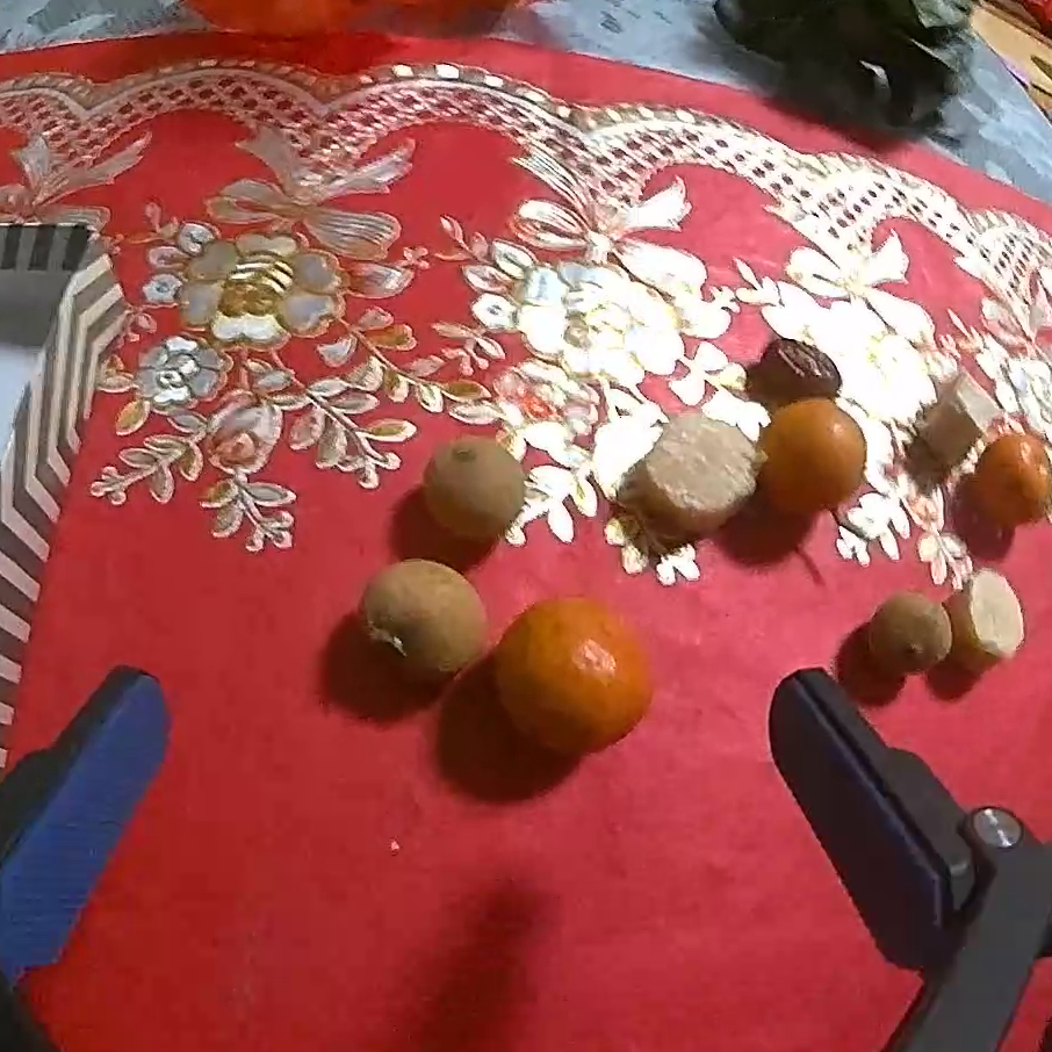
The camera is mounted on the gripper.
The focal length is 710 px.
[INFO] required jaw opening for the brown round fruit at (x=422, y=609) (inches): 1.1
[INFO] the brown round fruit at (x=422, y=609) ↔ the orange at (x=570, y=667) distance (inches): 1.3
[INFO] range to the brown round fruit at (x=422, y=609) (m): 0.150
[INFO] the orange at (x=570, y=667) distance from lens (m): 0.140
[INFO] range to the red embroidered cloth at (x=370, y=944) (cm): 13.4
